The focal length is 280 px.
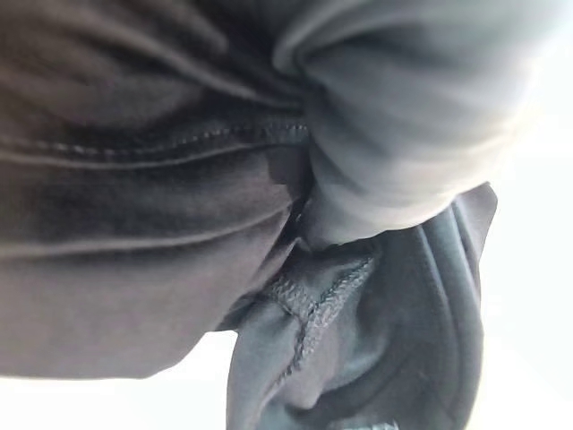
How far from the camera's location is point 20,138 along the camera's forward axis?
3.17 inches

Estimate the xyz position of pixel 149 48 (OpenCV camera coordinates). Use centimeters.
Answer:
(-4.3, -5.4, 8.4)

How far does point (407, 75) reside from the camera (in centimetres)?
6.1

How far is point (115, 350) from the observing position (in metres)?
0.105

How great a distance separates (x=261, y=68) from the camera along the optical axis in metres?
0.089

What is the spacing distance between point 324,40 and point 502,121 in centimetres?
4.8

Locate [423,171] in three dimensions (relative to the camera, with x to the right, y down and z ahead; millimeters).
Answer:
(39, -18, 84)

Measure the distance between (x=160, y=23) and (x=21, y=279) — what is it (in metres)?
0.088

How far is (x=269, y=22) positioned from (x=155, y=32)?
0.111 ft

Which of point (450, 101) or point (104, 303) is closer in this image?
point (450, 101)

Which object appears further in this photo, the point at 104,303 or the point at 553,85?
the point at 104,303

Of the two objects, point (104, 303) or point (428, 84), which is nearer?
point (428, 84)

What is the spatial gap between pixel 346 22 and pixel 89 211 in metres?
0.089

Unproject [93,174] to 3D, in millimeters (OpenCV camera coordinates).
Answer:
(-63, -18, 89)

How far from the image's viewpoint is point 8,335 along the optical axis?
3.63 inches

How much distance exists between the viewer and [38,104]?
0.081 metres

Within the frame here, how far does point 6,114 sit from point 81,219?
0.112ft

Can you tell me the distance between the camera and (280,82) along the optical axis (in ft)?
0.289

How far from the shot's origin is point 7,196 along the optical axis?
0.268 ft

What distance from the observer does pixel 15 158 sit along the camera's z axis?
0.081m

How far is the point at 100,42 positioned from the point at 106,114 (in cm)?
1.9
